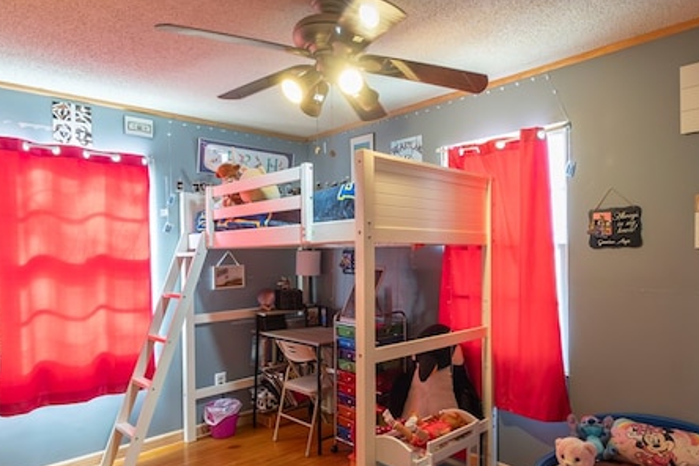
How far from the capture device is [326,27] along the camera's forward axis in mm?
1906

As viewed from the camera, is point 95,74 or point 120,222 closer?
point 95,74

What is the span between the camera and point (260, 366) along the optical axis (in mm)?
4138

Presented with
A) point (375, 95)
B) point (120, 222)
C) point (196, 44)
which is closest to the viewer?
point (375, 95)

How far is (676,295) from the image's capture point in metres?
2.12

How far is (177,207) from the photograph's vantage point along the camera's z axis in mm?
3851

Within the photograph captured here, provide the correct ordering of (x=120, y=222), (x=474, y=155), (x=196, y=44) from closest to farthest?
(x=196, y=44) → (x=474, y=155) → (x=120, y=222)

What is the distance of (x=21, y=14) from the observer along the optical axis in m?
2.28

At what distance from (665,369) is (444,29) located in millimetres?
1974

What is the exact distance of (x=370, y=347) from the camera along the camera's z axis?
88.4 inches

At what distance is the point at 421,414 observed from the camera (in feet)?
9.19

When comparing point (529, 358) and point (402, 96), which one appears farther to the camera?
point (402, 96)

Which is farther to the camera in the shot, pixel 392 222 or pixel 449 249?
pixel 449 249

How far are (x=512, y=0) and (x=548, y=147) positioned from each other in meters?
0.96

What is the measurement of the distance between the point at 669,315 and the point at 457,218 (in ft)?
3.90

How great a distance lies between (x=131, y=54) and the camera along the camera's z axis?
2679mm

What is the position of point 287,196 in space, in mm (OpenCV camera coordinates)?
(-372, -227, 3046)

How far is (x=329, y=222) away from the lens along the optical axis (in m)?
2.54

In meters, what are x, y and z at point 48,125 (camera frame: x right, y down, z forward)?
(-1.92, -0.69, 3.36)

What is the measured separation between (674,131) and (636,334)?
102cm

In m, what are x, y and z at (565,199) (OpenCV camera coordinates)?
(1.24, -0.19, 2.59)

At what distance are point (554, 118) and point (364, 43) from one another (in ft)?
4.37

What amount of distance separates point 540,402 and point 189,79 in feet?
9.25
